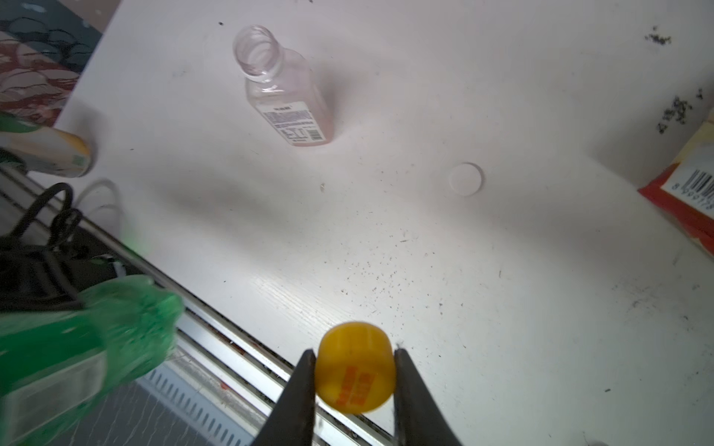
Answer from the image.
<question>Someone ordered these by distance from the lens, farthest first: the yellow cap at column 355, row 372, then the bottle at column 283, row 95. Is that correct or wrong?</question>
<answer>Wrong.</answer>
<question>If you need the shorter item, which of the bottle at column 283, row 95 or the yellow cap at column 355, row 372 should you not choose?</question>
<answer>The bottle.</answer>
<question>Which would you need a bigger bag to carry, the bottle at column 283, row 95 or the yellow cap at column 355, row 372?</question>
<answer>The bottle.</answer>
